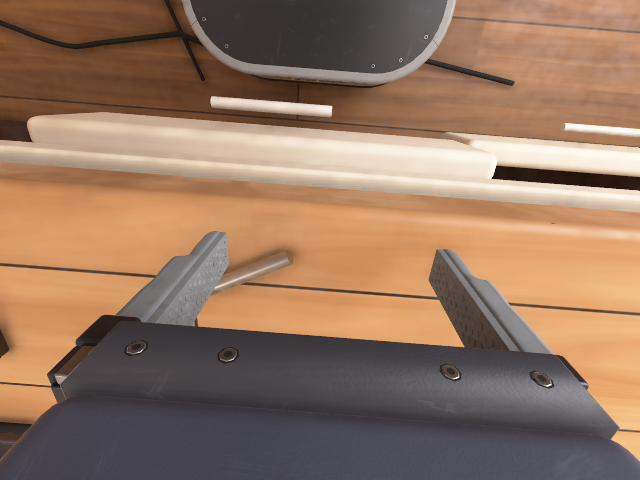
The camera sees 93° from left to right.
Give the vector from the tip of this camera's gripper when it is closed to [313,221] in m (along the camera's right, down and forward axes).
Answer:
(-0.010, -0.020, 0.022)

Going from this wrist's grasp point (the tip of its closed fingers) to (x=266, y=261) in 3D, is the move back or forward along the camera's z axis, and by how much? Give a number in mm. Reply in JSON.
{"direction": "forward", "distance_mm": 26}

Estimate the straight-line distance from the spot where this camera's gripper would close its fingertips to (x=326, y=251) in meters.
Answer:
0.031

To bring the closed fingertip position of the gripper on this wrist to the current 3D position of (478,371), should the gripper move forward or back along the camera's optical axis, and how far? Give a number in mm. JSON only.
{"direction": "back", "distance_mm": 95}

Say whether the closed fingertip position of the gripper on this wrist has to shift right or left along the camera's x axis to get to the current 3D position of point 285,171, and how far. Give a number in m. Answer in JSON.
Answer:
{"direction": "left", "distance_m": 0.031}

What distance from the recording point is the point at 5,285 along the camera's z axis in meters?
0.213

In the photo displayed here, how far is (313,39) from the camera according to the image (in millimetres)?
540

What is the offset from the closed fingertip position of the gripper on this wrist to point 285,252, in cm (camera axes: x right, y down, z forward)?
(-2.7, -0.1, 2.4)

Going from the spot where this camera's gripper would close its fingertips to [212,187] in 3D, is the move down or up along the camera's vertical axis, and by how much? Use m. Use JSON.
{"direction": "up", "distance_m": 0.044}

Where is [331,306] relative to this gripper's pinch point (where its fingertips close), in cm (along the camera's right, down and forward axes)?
(0.3, 3.8, 4.9)

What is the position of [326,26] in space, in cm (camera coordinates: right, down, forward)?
(1.1, -37.7, 53.2)

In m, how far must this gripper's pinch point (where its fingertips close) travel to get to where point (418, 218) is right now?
0.063

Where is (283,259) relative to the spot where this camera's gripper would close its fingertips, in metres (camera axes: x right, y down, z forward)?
(-0.028, 0.003, 0.023)

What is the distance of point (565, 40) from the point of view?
2.422ft

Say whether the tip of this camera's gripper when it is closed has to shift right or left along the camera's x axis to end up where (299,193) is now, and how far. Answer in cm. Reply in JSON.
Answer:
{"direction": "left", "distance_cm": 1.9}

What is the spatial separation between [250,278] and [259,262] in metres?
0.012

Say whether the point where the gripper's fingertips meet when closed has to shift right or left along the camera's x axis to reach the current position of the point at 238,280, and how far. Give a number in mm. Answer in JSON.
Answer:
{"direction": "left", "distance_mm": 58}

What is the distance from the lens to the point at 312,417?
0.056 metres

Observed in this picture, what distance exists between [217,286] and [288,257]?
0.052 m
